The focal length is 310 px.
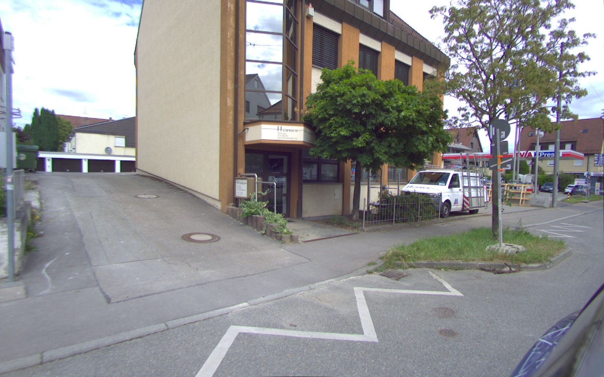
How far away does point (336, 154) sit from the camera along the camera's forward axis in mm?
8967

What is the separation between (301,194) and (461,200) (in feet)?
24.0

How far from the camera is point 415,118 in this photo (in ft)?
26.1

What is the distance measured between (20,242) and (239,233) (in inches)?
152

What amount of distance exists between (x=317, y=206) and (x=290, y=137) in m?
3.46

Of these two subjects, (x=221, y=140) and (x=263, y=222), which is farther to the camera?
(x=221, y=140)

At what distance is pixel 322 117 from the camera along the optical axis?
8.46 meters

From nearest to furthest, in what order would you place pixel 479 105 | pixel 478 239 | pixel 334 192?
pixel 478 239 → pixel 479 105 → pixel 334 192

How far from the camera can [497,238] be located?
280 inches

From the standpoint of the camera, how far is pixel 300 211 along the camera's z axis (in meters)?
10.5

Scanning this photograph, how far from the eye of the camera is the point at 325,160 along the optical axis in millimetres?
11732

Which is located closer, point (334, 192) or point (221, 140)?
point (221, 140)

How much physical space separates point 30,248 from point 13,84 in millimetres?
2474

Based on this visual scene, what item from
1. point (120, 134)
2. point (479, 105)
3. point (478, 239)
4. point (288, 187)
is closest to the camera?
point (478, 239)

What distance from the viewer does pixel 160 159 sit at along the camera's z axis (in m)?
13.8

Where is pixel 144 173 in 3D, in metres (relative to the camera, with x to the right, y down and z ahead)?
(-7.91, -0.55, 16.06)

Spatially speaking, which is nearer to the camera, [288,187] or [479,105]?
[479,105]

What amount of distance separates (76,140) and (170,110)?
30.5 meters

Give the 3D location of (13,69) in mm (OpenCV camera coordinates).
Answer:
(-3436, -1342, 3768)

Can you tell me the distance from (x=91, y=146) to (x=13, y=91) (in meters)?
38.7

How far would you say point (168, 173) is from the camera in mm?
12868

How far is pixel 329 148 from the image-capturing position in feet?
28.0

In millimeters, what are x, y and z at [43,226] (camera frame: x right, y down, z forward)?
(-4890, 770, 6009)
